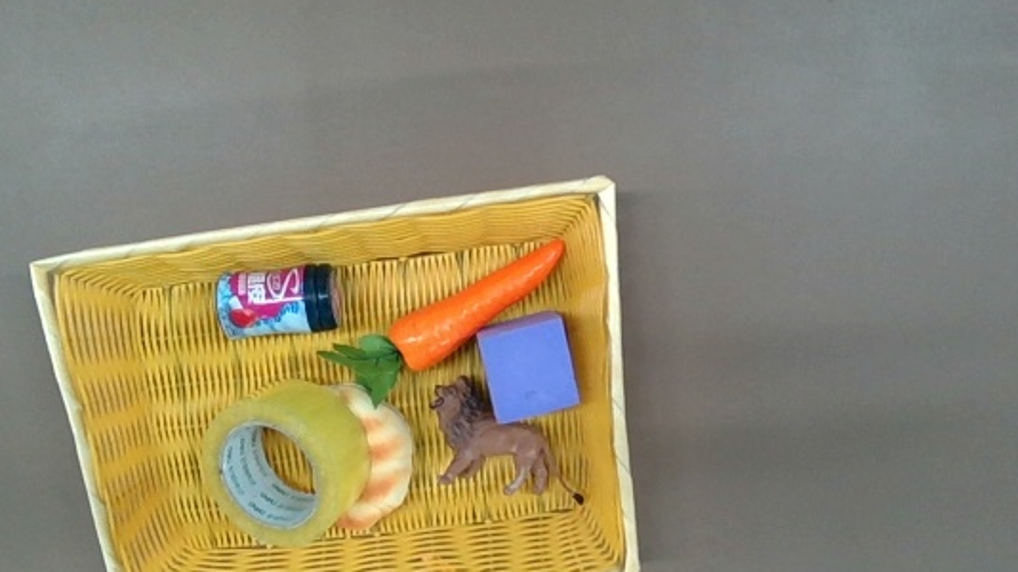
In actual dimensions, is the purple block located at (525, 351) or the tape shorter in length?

The purple block

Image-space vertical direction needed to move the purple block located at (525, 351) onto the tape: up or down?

Down

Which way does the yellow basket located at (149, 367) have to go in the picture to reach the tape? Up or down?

Down

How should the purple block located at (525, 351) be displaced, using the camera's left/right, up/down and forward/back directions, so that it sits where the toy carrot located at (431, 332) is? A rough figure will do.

Left: 0.06 metres, up: 0.01 metres, forward: 0.02 metres

